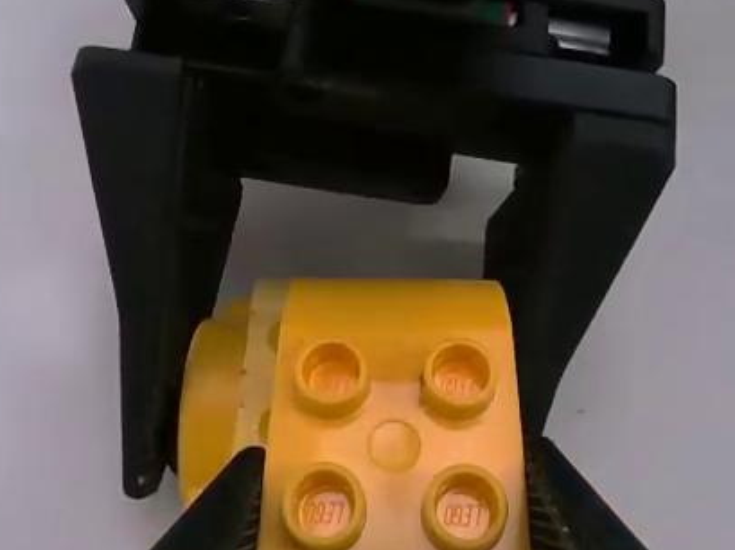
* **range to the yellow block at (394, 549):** 7.9 centimetres
